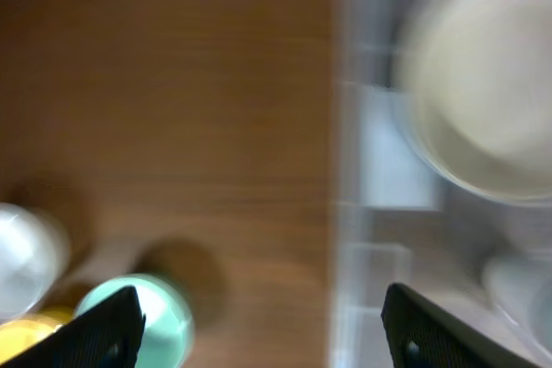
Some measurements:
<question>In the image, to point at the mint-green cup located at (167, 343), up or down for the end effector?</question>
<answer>Down.</answer>
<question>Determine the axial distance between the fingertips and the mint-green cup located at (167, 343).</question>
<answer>194 mm.</answer>
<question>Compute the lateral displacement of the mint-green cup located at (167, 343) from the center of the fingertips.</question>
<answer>116 mm to the left.</answer>
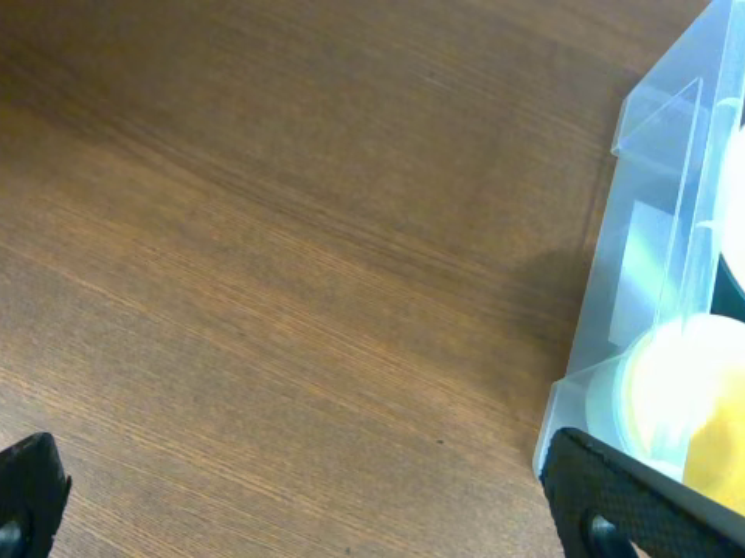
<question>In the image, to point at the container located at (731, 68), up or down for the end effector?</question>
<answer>Up.</answer>
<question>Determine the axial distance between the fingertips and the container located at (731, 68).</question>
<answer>235 mm.</answer>
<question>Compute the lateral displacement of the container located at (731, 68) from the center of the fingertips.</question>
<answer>238 mm to the right.</answer>
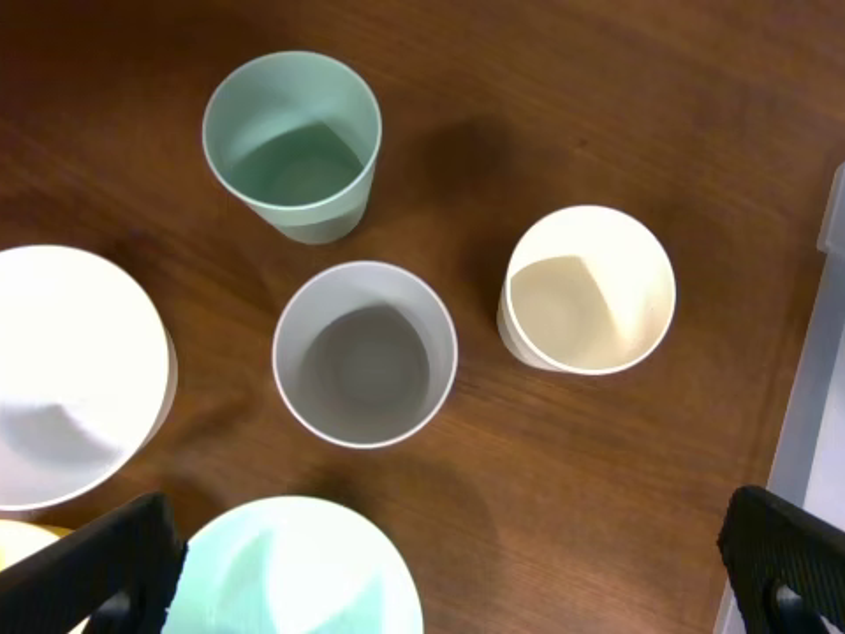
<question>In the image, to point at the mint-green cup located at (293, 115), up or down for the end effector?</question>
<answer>Up.</answer>
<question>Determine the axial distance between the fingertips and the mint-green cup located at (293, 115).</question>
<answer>242 mm.</answer>
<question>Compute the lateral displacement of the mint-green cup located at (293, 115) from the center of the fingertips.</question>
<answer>85 mm to the left.</answer>
